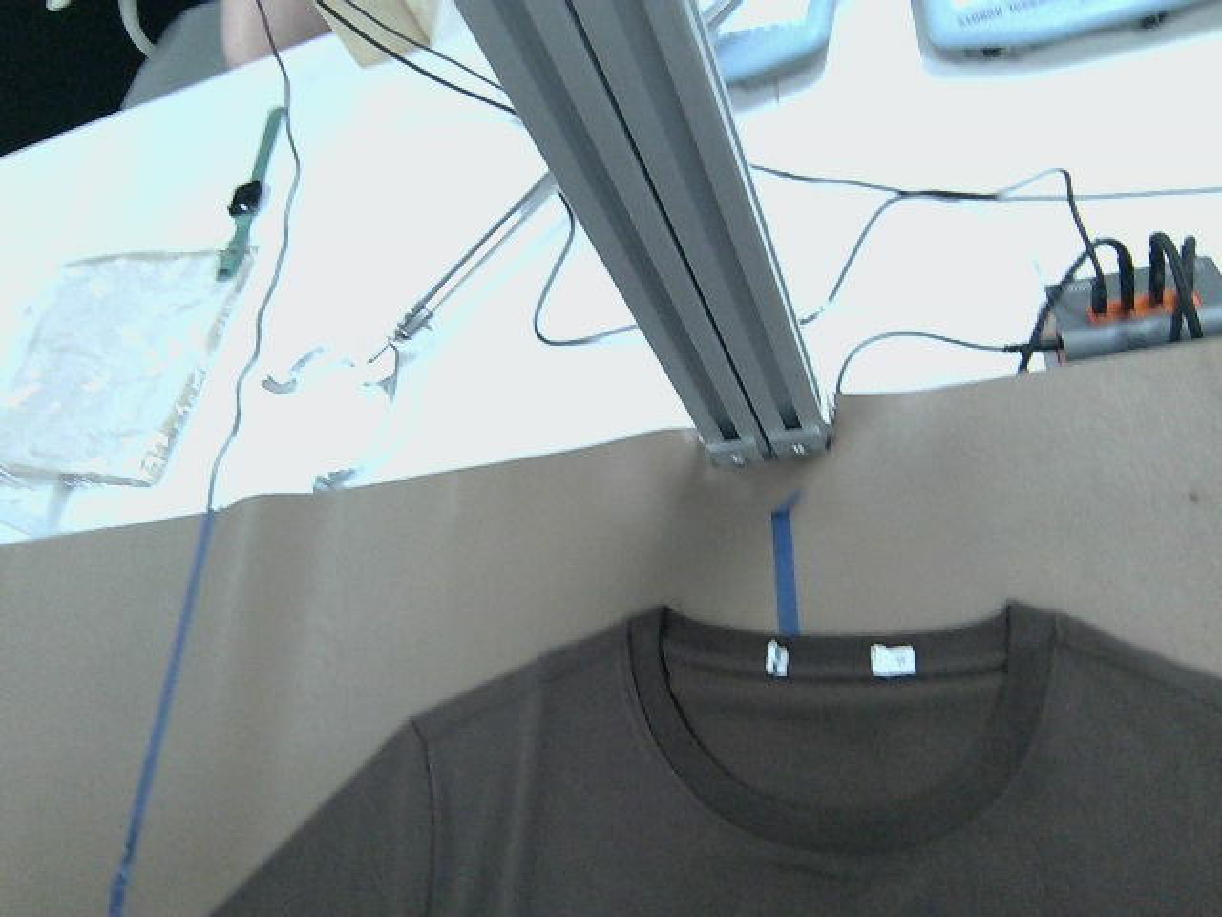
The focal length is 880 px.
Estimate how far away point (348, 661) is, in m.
0.520
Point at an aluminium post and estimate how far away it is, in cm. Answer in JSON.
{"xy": [671, 230], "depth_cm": 32.8}
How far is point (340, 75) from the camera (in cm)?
101.7
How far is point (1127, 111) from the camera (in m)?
0.619
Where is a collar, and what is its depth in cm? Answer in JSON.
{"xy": [831, 765], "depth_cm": 39.9}
